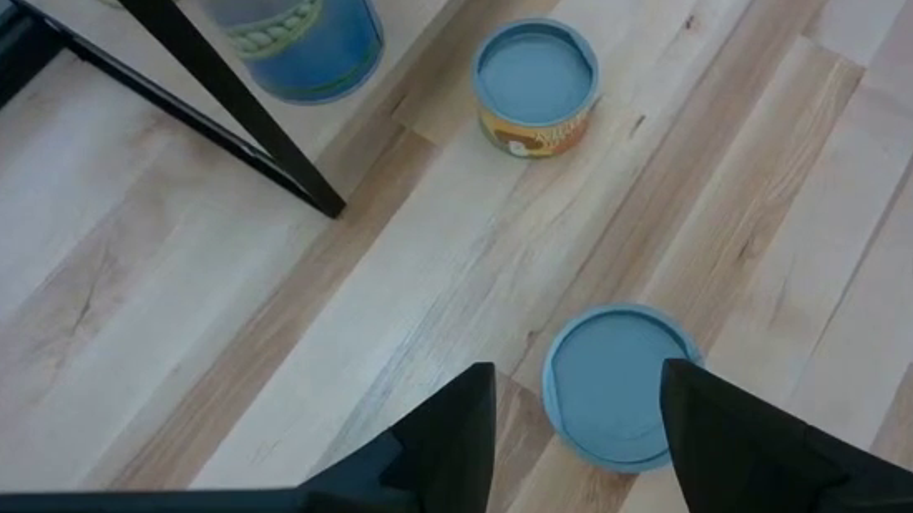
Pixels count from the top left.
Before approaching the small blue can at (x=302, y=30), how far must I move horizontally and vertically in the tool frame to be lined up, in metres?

0.100m left / 0.080m up

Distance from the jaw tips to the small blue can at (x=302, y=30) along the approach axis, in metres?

0.137m

